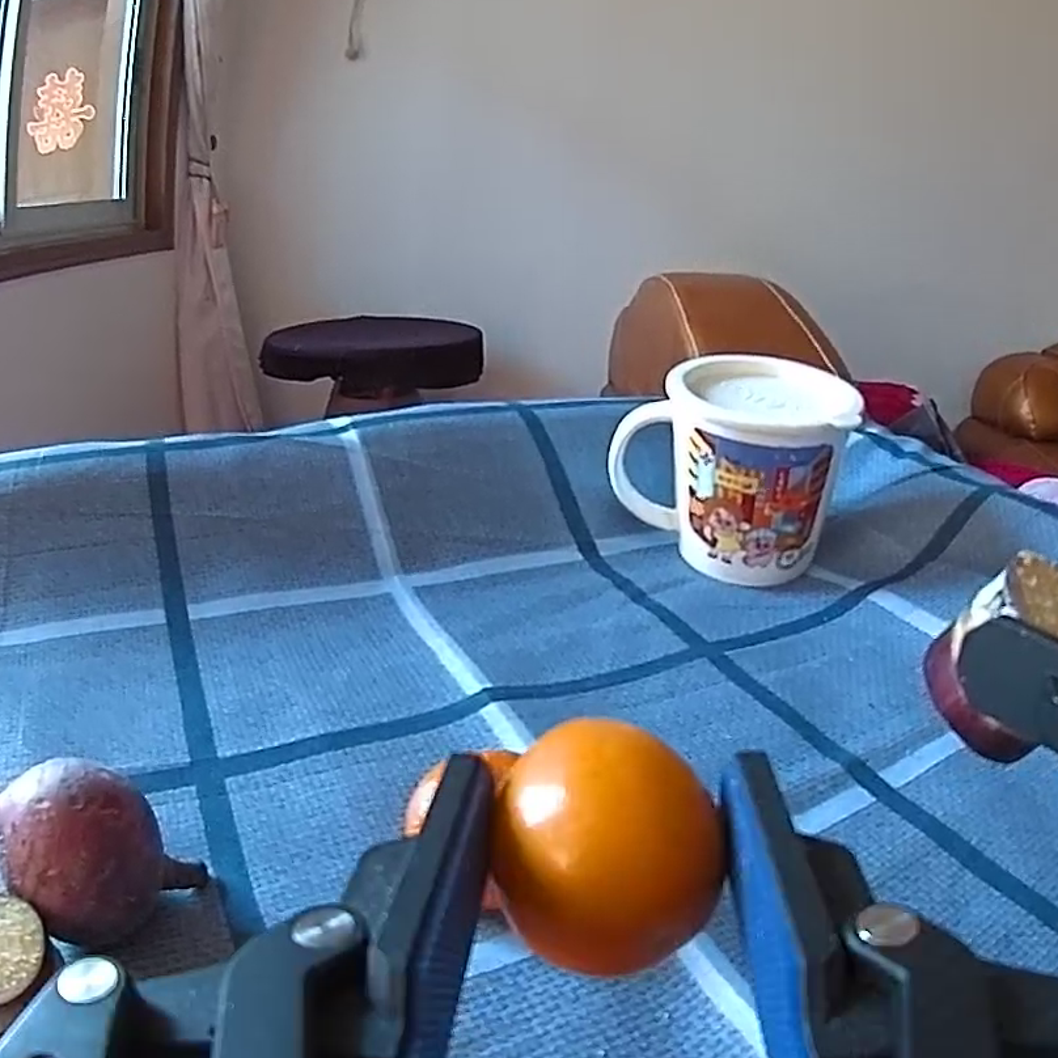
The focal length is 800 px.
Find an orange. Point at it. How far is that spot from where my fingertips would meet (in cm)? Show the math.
Where the fingertips would meet: pixel (603, 781), depth ≈ 13.1 cm
Orange: pixel (610, 837), depth ≈ 10.1 cm
Ahead = object depth - fingertip depth = 10.1 - 13.1 = -3.0 cm
Right of the fingertips ≈ 0.1 cm
Down from the fingertips ≈ 0.0 cm
Distance = sqrt(ahead^2 + right^2 + down^2) = sqrt((-3.0)^2 + 0.1^2 + 0.0^2) = 3.0 cm
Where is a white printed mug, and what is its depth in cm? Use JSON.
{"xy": [762, 430], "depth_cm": 35.4}
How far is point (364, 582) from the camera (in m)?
0.363
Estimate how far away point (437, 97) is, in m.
2.070
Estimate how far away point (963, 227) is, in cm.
224.2
